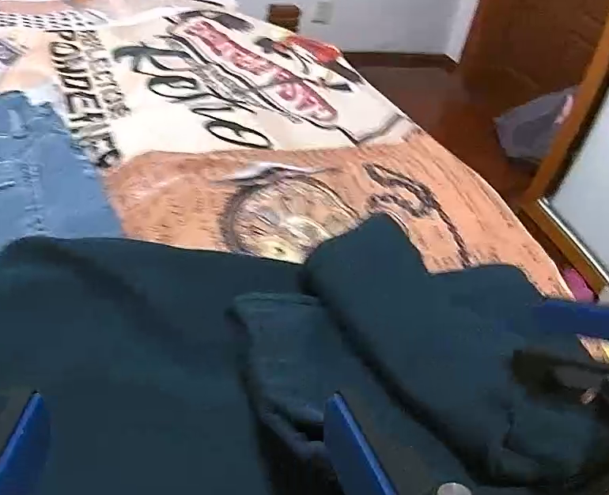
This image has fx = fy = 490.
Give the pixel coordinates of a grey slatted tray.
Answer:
No grey slatted tray in view
